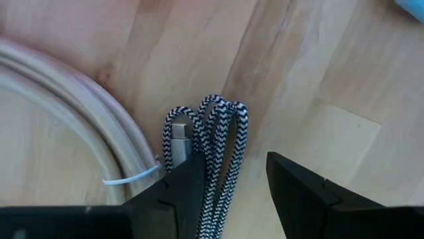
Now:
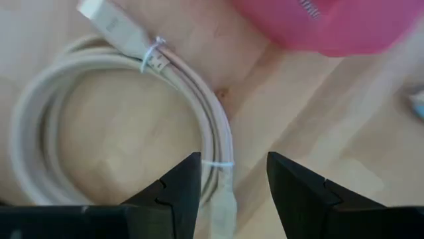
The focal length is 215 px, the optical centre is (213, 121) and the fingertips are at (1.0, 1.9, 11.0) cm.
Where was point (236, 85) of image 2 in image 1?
[123, 51]
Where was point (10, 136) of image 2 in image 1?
out of view
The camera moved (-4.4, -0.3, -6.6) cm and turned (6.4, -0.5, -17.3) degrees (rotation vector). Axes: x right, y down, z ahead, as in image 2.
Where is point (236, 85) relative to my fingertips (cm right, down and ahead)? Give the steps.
In image 1: (123, 51)
Lens distortion: small
With the camera's turn undone = (123, 51) rotated by (-6.4, 0.5, 17.3) degrees = (149, 54)
Parallax in x = 149 - 236 = -87 px
Pixels from centre = 149 - 213 = -64 px
Depth = (focal length * move right - pixels from centre * move ahead) / parallax = (215 * (-4.4) - (-64) * (-6.6)) / (-87) = (-946 - 422.4) / (-87) = -1368.4 / (-87) = 15.7 cm
Right of the camera = (x - centre x) * depth / focal length = (236 - 213) * 15.7 / 215 = 1.7 cm
Down from the camera = (y - centre y) * depth / focal length = (85 - 121) * 15.7 / 215 = -2.6 cm
Offset = (right, down, depth) - fingertips = (1.7, -2.6, 15.7) - (1.0, 1.9, 11.0) = (0.7, -4.5, 4.7) cm
Would closing now pinch that exact spot? no
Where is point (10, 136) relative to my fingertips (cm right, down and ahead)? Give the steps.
In image 1: out of view, so can't triangulate
Estimated depth: about 14.2 cm
Right of the camera: about -13.6 cm
Down from the camera: about 1.0 cm
Offset = (right, down, depth) - fingertips = (-13.6, 1.0, 14.2) - (1.0, 1.9, 11.0) = (-14.6, -0.9, 3.2) cm
Would closing now pinch that exact spot? no
